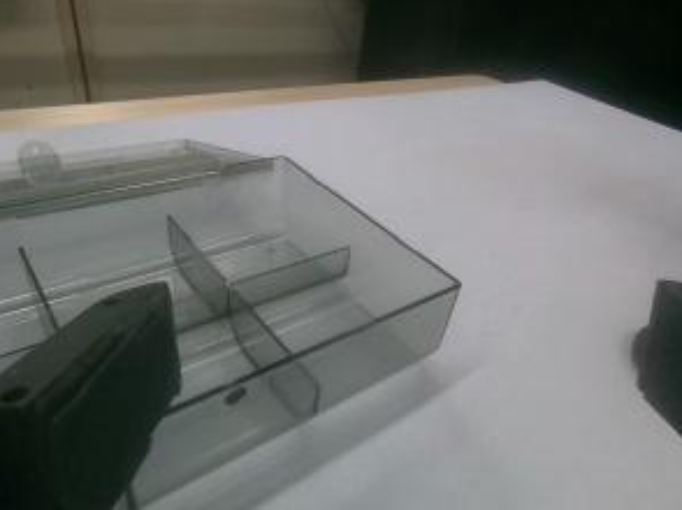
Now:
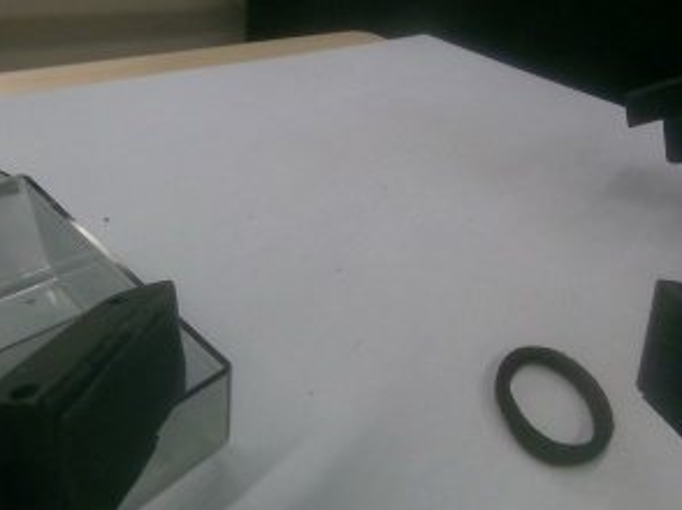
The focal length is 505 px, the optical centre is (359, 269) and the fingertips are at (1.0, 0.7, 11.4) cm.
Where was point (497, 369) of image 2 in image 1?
[632, 340]
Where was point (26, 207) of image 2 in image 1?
[279, 180]
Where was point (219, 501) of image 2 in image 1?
[425, 394]
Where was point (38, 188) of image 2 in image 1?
[296, 166]
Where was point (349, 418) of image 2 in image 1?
[516, 355]
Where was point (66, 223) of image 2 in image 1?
[320, 190]
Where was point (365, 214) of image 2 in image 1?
[507, 218]
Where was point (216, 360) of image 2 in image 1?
[448, 278]
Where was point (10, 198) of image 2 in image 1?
[269, 173]
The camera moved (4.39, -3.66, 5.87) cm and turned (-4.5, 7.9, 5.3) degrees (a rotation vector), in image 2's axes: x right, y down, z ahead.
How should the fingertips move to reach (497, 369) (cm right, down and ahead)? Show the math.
In image 1: (632, 340)
Lens distortion: small
Corrected for the turn = (632, 340) rotated by (4.5, -7.9, -5.3) degrees = (550, 276)
Disparity in y = 276 - 369 = -93 px
Pixels from centre = 276 - 269 = 7 px
Depth = (focal length * move down - pixels from centre * move ahead) / disparity = (505 * (-3.66) - 7 * 5.87) / (-93) = (-1848.3 - 41.09) / (-93) = -1889.39 / (-93) = 20.3 cm
Right of the camera = (x - centre x) * depth / focal length = (497 - 359) * 20.3 / 505 = 5.5 cm
Down from the camera = (y - centre y) * depth / focal length = (369 - 269) * 20.3 / 505 = 4.0 cm
From the fingertips = (right, down, depth) - fingertips = (5.5, 4.0, 20.3) - (1.0, 0.7, 11.4) = (4.5, 3.3, 8.9) cm
If I closed now, would that point be between the fingertips? no
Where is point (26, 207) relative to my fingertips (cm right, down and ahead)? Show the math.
In image 1: (279, 180)
Lens distortion: small
Corrected for the turn = (279, 180) rotated by (4.5, -7.9, -5.3) degrees = (193, 146)
Disparity in x = 193 - 26 = 167 px
Pixels from centre = 193 - 359 = -166 px
Depth = (focal length * move right - pixels from centre * move ahead) / disparity = (505 * 4.39 - (-166) * 5.87) / 167 = (2216.95 - (-974.42)) / 167 = 3191.37 / 167 = 19.1 cm
Right of the camera = (x - centre x) * depth / focal length = (26 - 359) * 19.1 / 505 = -12.6 cm
Down from the camera = (y - centre y) * depth / focal length = (207 - 269) * 19.1 / 505 = -2.3 cm
From the fingertips = (right, down, depth) - fingertips = (-12.6, -2.3, 19.1) - (1.0, 0.7, 11.4) = (-13.6, -3.0, 7.7) cm
If I closed now, would that point be between the fingertips? no
